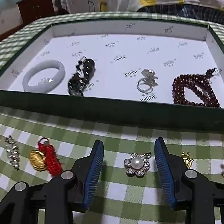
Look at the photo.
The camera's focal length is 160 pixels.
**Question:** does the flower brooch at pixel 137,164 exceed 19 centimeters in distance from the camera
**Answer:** No.

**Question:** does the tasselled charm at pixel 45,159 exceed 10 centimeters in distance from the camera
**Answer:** Yes.

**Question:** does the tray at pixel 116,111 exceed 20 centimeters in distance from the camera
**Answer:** No.

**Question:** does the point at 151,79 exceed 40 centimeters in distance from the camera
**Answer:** No.

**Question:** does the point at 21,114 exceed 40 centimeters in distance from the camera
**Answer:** No.

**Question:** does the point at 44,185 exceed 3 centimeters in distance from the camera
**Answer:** Yes.

